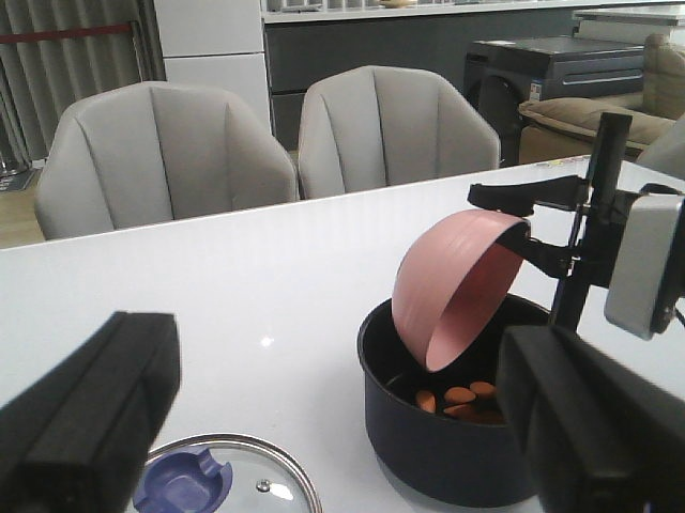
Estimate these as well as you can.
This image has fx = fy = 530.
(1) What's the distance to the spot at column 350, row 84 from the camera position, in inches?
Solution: About 45.9 inches from the camera.
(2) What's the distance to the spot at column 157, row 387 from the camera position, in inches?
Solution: About 3.5 inches from the camera.
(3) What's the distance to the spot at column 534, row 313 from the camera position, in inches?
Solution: About 17.5 inches from the camera.
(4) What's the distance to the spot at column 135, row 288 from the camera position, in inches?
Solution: About 26.1 inches from the camera.
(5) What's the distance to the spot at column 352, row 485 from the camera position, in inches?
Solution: About 15.6 inches from the camera.
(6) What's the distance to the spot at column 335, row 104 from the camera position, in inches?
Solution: About 44.8 inches from the camera.
